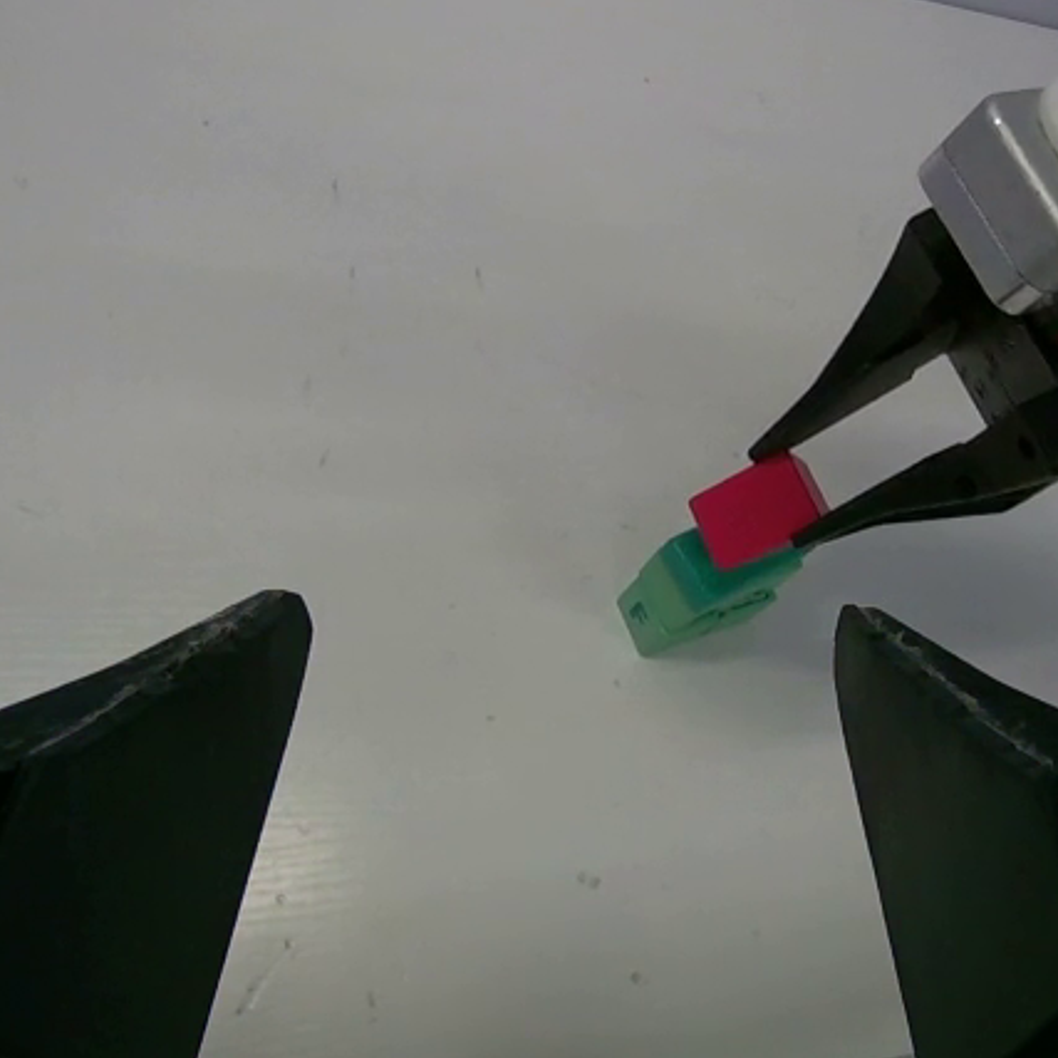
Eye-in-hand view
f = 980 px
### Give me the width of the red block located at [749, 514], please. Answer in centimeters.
The red block located at [749, 514]: about 3.0 centimeters.

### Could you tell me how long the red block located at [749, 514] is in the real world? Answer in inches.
Somewhere around 1.7 inches.

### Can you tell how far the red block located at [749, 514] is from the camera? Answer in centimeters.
The red block located at [749, 514] sits about 35.1 centimeters away.

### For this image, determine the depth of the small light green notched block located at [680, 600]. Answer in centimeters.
The camera is 39.2 centimeters from the small light green notched block located at [680, 600].

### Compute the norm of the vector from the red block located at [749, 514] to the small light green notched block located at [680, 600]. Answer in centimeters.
5.8 centimeters or so.

